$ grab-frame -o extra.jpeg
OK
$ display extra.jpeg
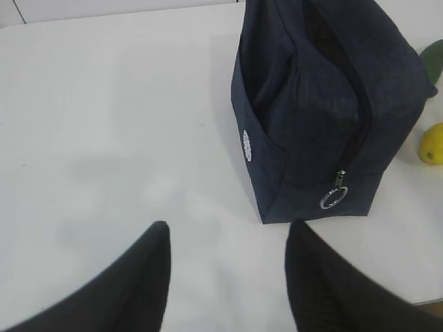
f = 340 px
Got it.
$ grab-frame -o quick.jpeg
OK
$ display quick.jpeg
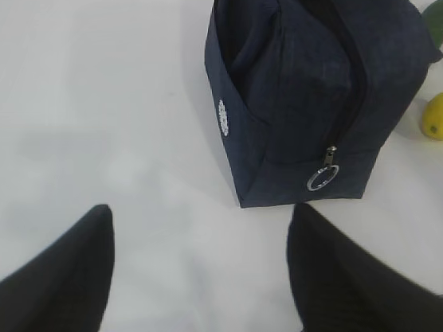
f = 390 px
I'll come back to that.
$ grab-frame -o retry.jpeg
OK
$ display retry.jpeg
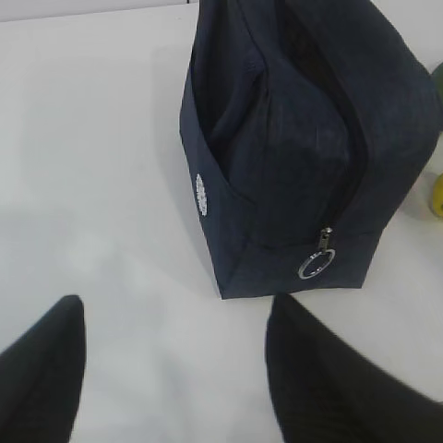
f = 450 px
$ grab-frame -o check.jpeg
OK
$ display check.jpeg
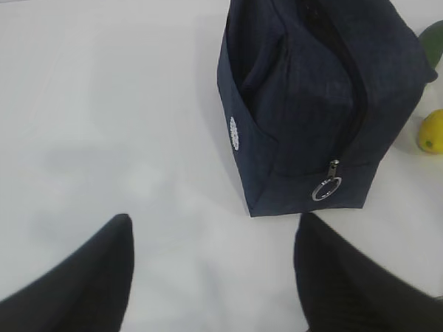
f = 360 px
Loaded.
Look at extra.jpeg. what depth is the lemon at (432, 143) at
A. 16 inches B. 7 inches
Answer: A. 16 inches
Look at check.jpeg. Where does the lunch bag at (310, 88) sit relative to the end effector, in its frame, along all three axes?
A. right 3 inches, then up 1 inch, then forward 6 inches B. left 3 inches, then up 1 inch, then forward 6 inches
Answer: A. right 3 inches, then up 1 inch, then forward 6 inches
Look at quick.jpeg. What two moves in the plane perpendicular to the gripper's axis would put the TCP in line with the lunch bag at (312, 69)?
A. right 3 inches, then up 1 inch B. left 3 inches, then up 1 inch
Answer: A. right 3 inches, then up 1 inch
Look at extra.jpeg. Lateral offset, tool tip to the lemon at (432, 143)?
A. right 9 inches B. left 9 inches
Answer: A. right 9 inches
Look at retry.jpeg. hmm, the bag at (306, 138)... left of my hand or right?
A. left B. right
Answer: B. right
